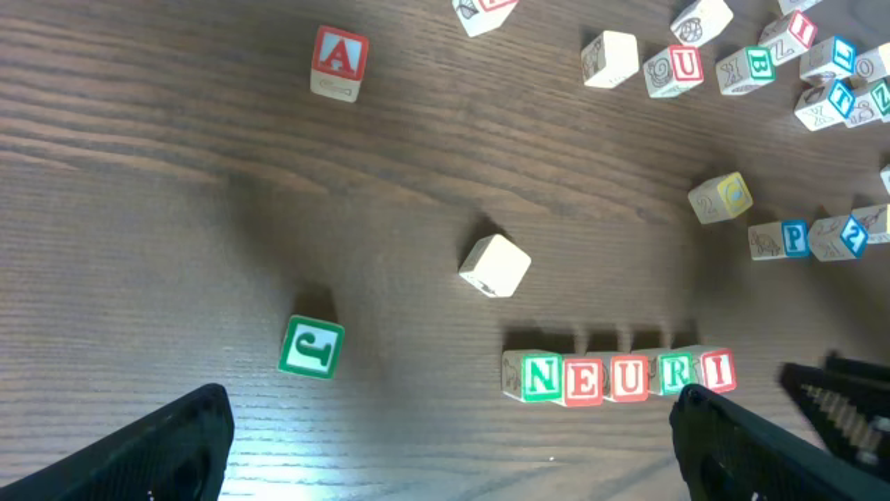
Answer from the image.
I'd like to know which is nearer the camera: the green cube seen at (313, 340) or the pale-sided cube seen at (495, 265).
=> Looks like the green cube.
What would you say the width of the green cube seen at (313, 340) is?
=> I'd put it at 30 millimetres.
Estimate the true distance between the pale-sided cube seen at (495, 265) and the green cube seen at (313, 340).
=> About 118 millimetres, straight-line.
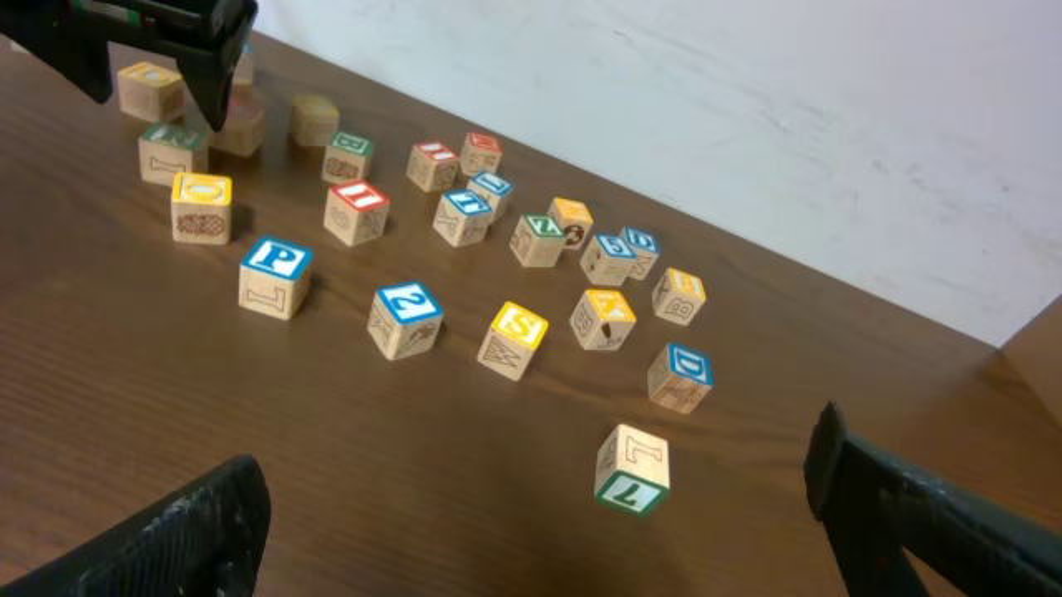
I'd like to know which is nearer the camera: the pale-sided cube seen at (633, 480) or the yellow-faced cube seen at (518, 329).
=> Looks like the pale-sided cube.
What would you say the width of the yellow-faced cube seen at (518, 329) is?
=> I'd put it at 28 millimetres.
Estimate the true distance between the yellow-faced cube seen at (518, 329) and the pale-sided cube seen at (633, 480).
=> About 105 millimetres, straight-line.
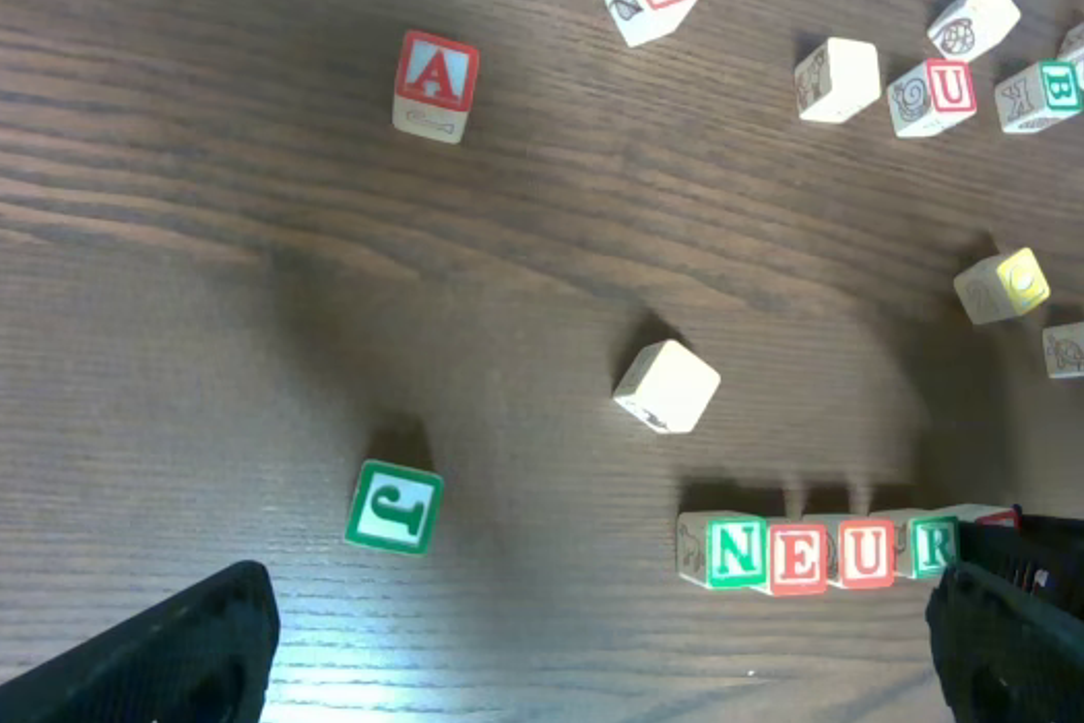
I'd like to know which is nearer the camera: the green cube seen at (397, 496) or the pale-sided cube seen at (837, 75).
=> Looks like the green cube.
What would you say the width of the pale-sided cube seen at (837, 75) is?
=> I'd put it at 42 millimetres.
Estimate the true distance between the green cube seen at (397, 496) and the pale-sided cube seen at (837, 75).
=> About 287 millimetres, straight-line.
